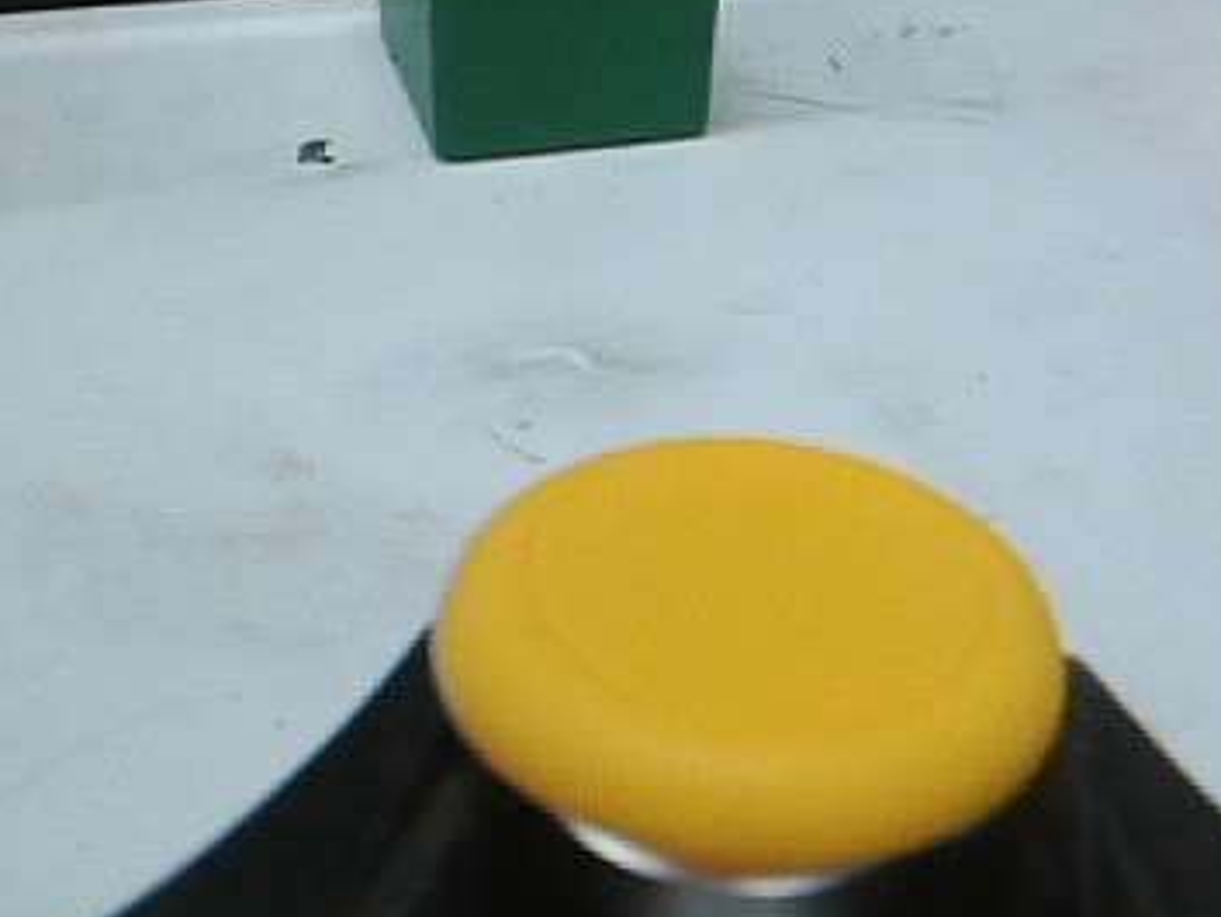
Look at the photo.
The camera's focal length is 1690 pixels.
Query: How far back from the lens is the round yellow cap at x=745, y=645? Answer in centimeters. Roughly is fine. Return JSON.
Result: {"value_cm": 10}
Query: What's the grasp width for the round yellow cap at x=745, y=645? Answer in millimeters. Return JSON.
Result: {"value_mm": 39}
